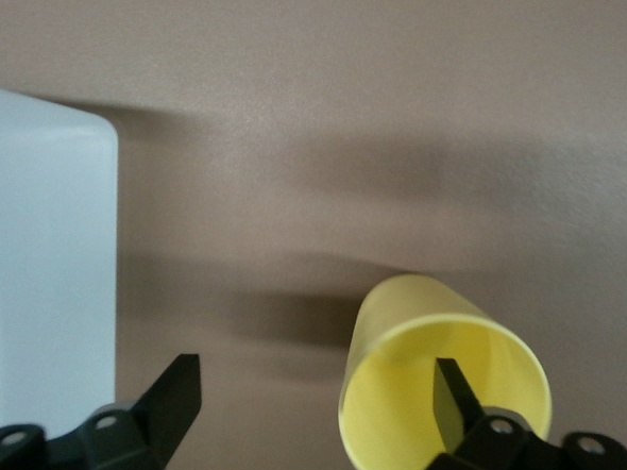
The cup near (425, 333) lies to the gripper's right.
